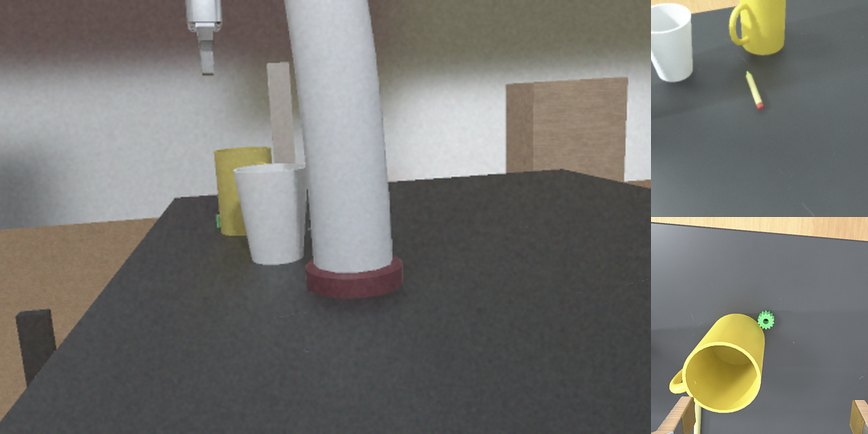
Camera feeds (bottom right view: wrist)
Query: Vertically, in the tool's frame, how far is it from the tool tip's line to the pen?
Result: Down: 16.0 centimeters
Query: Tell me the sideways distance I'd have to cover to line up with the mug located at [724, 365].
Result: Left: 6.6 centimeters
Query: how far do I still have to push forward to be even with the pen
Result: 19.5 centimeters
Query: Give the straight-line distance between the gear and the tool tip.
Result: 19.9 centimeters
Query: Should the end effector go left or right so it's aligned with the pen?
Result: Left
